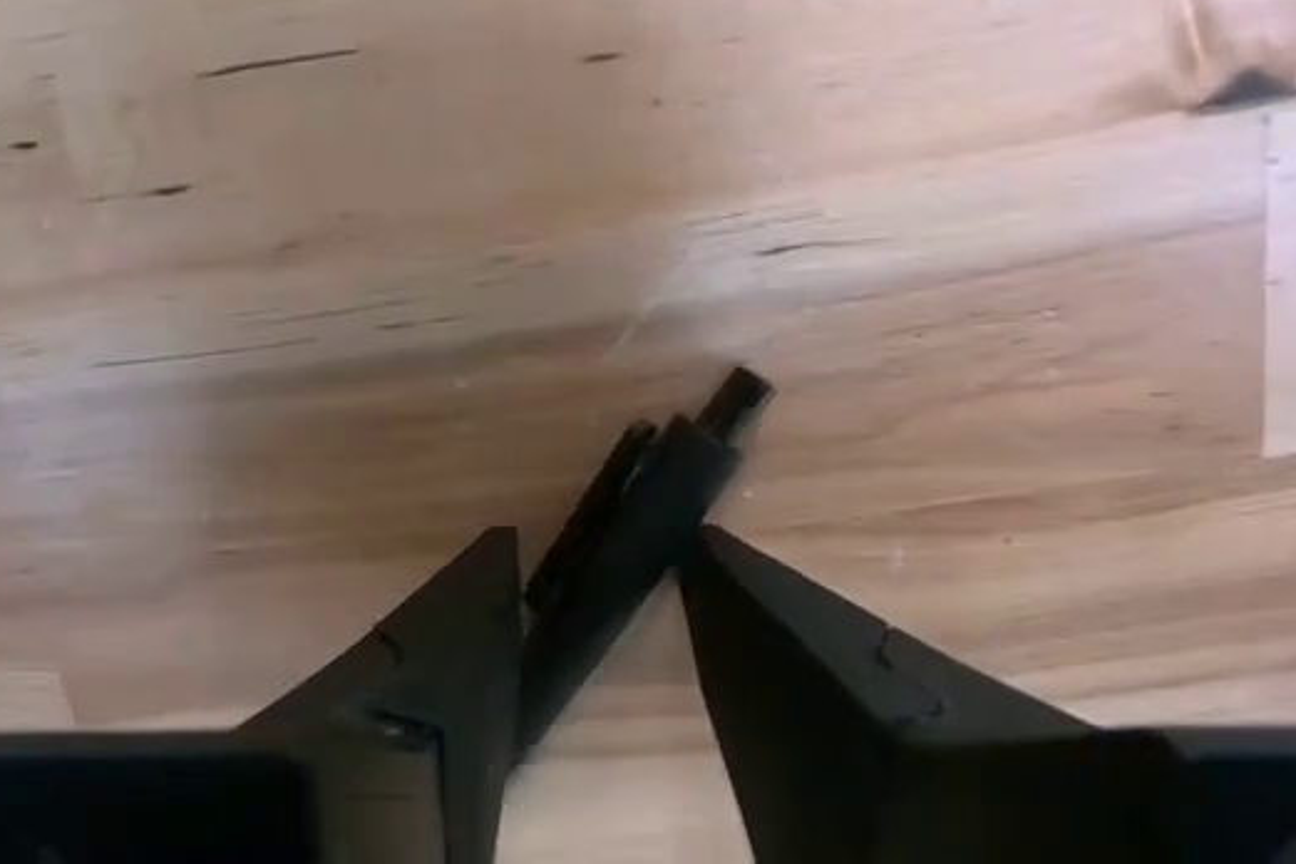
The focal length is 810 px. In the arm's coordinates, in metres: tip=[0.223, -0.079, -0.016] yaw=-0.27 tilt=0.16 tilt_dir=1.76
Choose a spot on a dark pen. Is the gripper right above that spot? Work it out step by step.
Dark pen: at (636, 507)
Going straight down, the gripper lands at: (616, 556)
Error right in the image ≈ 0.003 m
Error up in the image ≈ 0.009 m
Image right, in the arm's axes = (cos(yaw), sin(yaw)) = (cos(-0.27), sin(-0.27)) = (0.964, -0.267)
Image up, in the arm's axes = (-sin(yaw), cos(yaw)) = (0.267, 0.964)
Move = error right * image right + error up * image up = 0.003 * (0.964, -0.267) + 0.009 * (0.267, 0.964) = (0.005, 0.008) m
Target = tip + move = (0.223, -0.079) + (0.005, 0.008) = (0.228, -0.071) m
Distance to move = sqrt(0.005^2 + 0.008^2) = 0.009 m
Lined up (within 0.02 m)? 0.009 < 0.02, so yes
